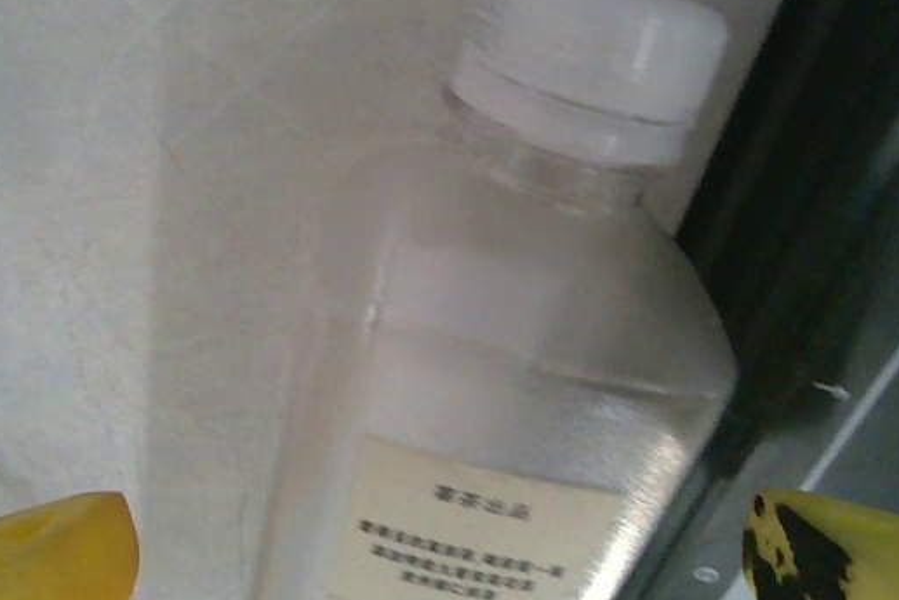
### Shift the hand to face the white-capped bottle at (x=487, y=423): how much over and up or down? In m, please. Answer in JSON. Positive means right and down.
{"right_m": 0.006, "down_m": -0.020}

